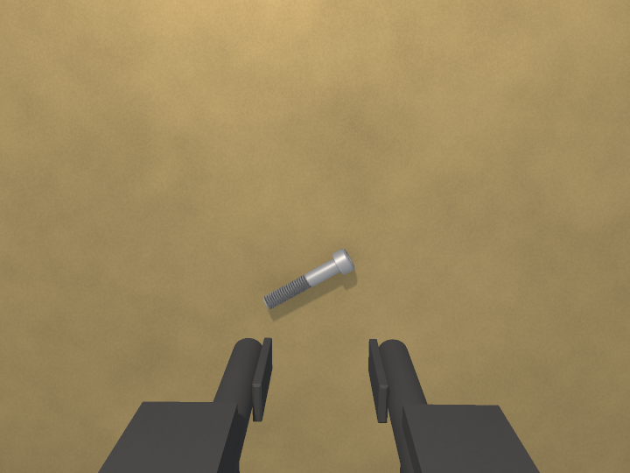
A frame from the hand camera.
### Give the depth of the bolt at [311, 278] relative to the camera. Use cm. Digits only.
20.8

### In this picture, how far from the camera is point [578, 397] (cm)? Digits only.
22.3

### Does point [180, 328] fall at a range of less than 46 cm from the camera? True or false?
true

